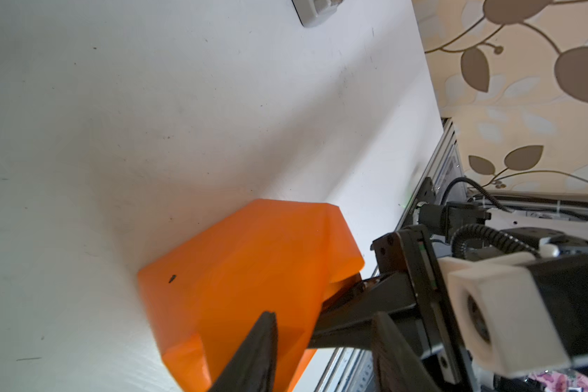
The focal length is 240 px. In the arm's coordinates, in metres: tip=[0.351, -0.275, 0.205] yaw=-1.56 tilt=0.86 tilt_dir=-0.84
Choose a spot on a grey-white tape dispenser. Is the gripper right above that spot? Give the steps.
Grey-white tape dispenser: pixel (318, 7)
Spot straight below the gripper: (291, 309)
Error right in the image: about 0.111 m
Error up in the image: about 0.271 m
Image right, in the arm's axes = (cos(yaw), sin(yaw)) = (cos(-1.56), sin(-1.56)) = (0.011, -1.000)
Image up, in the arm's axes = (-sin(yaw), cos(yaw)) = (1.000, 0.011)
Move = error right * image right + error up * image up = 0.111 * (0.011, -1.000) + 0.271 * (1.000, 0.011) = (0.272, -0.108) m
Goal = tip + move = (0.351, -0.275) + (0.272, -0.108) = (0.623, -0.383) m
Length of the move = sqrt(0.272^2 + (-0.108)^2) = 0.293 m
Lined up (within 0.02 m)? 0.293 >= 0.02, so no
